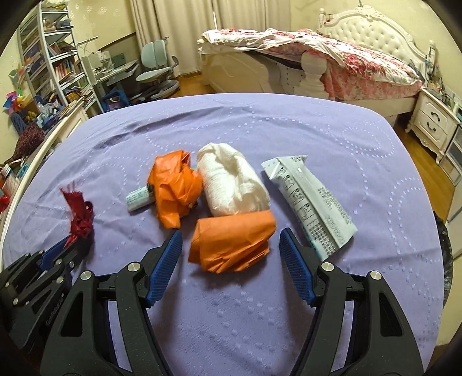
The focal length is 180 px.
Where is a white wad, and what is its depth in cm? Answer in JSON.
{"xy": [231, 182], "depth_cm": 12.2}
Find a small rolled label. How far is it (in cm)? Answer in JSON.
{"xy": [139, 200], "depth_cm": 14.7}
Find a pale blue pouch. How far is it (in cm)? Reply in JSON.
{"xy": [312, 202], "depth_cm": 11.2}
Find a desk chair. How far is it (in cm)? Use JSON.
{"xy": [156, 75], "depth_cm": 164.6}
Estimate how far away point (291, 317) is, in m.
0.09
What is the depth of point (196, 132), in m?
0.22
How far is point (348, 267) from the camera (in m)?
0.10
